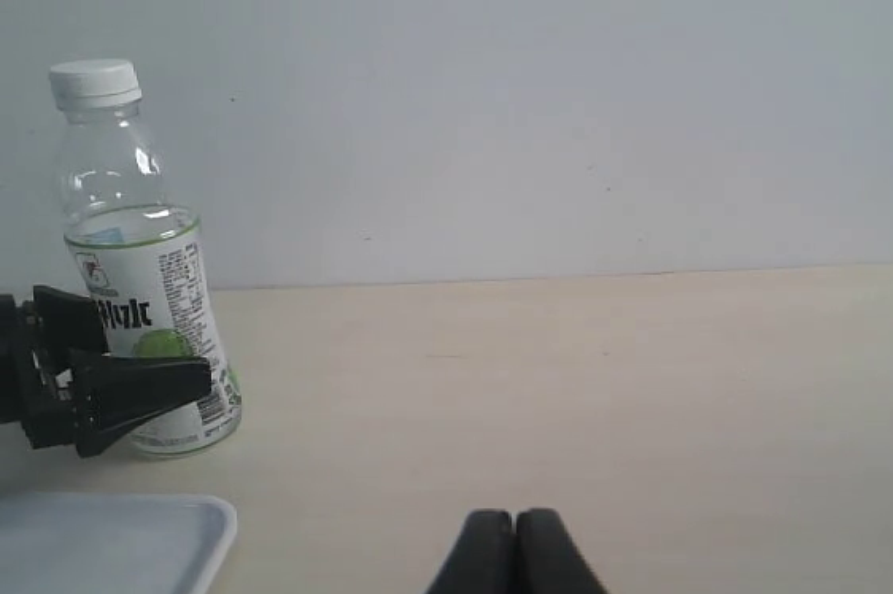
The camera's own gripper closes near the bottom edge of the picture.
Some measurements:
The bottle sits 14.1 in from the gripper's fingertips.
